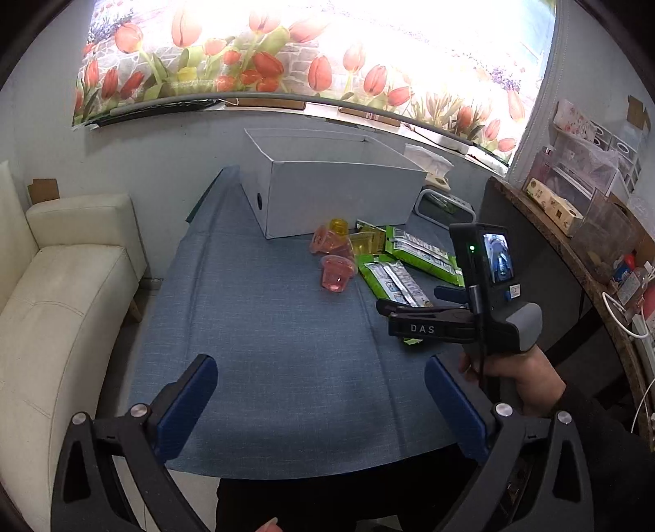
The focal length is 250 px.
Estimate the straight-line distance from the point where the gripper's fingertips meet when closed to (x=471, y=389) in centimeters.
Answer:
7.8

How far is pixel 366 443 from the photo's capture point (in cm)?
19.3

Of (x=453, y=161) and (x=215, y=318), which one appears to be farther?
(x=453, y=161)

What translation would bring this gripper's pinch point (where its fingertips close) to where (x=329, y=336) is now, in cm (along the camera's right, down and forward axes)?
(0.7, 2.3, 13.7)

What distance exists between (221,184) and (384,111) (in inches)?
18.52

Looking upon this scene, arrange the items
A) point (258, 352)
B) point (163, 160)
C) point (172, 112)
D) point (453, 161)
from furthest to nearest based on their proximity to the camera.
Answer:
point (453, 161)
point (163, 160)
point (172, 112)
point (258, 352)

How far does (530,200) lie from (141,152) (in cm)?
129.7

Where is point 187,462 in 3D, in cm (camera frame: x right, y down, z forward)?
(-11.4, 15.1, 14.8)

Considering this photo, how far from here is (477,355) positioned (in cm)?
18.0

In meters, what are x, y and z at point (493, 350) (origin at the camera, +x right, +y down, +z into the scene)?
(0.139, 0.055, 0.165)

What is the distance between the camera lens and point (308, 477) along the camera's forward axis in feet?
0.542

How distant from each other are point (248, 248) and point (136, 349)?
2.548 feet

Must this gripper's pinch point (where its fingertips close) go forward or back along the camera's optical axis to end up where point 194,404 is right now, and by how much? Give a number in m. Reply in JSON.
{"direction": "back", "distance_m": 0.048}

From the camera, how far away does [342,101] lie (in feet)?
1.718

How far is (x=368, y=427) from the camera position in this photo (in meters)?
0.204

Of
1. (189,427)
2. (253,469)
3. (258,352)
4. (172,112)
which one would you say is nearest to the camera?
(189,427)

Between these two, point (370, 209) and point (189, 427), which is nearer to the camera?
point (189, 427)

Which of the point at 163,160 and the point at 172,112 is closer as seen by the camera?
the point at 172,112

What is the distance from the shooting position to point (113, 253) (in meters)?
0.608

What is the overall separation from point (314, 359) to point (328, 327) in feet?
0.146

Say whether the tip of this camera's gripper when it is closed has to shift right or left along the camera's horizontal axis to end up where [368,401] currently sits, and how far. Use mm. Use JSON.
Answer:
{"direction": "right", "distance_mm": 44}

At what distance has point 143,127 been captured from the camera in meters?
0.480

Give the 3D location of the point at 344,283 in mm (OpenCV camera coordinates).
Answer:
(25, 1, 305)

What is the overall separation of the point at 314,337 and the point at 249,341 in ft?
0.224

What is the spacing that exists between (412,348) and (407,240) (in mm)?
187

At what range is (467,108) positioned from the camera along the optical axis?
55.0 cm

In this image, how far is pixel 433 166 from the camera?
51.2 centimetres
